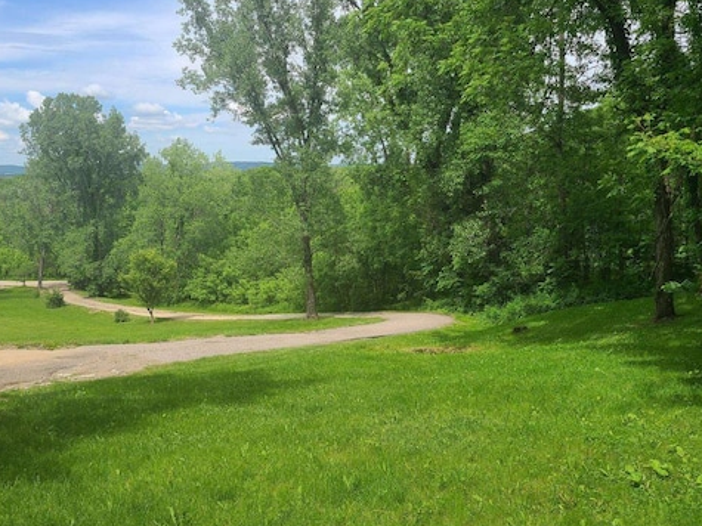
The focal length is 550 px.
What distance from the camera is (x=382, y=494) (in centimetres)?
574

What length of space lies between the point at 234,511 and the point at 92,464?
8.03ft

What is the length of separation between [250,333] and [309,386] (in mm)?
18113

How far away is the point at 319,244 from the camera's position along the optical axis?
41.4 metres

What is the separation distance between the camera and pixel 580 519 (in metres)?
5.11

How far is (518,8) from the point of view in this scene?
14643mm

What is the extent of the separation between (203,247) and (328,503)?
2444 inches

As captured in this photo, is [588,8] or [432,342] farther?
[432,342]

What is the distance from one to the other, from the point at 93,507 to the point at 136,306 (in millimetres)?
61277

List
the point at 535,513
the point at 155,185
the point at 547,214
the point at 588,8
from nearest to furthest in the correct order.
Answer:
1. the point at 535,513
2. the point at 588,8
3. the point at 547,214
4. the point at 155,185

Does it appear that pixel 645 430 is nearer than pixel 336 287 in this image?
Yes

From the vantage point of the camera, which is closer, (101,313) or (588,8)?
(588,8)

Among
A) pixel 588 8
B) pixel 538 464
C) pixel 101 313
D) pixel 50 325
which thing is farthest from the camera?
pixel 101 313

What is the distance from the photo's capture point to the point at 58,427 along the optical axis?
28.5 feet

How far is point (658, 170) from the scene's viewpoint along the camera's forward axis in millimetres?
12483

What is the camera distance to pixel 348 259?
40.1 m

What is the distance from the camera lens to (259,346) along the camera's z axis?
23.2 meters

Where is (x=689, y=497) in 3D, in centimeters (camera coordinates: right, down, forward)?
(327, 227, 536)

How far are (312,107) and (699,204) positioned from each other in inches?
870

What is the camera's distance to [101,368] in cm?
1827

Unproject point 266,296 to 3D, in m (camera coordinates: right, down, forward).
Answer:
(-8.32, 3.29, 53.98)

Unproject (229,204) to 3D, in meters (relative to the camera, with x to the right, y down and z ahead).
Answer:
(-15.00, -7.17, 67.94)

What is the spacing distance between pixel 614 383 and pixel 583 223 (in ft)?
63.4
